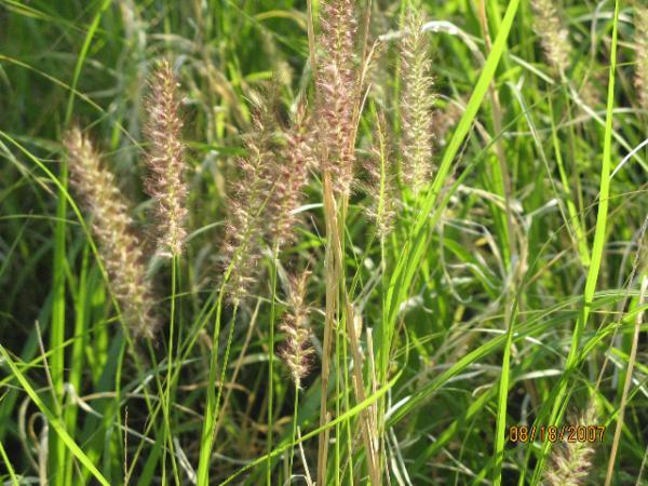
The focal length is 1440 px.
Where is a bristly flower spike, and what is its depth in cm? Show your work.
Pixel: (111, 234)
Endpoints: (75, 129), (150, 336)
Apparent span = √((150 − 75)² + (336 − 129)²) = 220 px
Actual span ≈ 10.5 cm
Depth = focal length × actual span ÷ apparent span = 1440 × 10.5 ÷ 220 = 68.7 cm
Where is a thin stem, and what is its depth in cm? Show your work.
Pixel: (294, 430)
Endpoints: (288, 483), (298, 381)
Apparent span = √((298 − 288)² + (483 − 381)²) = 102 px
Actual span ≈ 4.6 cm
Depth = focal length × actual span ÷ apparent span = 1440 × 4.6 ÷ 102 = 64.9 cm
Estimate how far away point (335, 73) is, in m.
0.619
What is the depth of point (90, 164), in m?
0.673
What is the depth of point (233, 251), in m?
0.652
